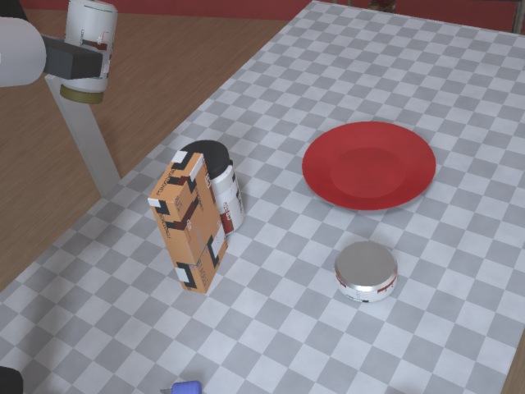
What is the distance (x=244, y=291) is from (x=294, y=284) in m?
0.07

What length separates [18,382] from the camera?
60.5 cm

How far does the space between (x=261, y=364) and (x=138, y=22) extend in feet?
9.86

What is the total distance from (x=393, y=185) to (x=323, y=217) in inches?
4.97

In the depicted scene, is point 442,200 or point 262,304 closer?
point 262,304

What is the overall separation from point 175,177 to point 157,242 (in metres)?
0.22

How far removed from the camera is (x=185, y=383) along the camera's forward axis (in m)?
0.68

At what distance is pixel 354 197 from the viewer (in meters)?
0.89

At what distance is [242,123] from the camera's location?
1.07 m

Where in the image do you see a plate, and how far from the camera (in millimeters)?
(368, 166), 933 millimeters

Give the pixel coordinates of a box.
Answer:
[189, 220]

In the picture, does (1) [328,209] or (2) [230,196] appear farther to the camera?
(1) [328,209]

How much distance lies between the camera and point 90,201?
7.475ft

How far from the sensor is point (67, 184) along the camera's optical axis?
7.789 ft

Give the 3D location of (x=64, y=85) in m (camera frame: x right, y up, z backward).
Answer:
(-0.259, 0.146, -0.730)

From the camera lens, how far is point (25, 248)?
2.14m

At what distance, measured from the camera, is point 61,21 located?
3.48 m

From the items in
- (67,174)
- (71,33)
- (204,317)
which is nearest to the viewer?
(71,33)

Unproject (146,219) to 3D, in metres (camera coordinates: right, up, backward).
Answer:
(-0.191, -0.037, -0.920)
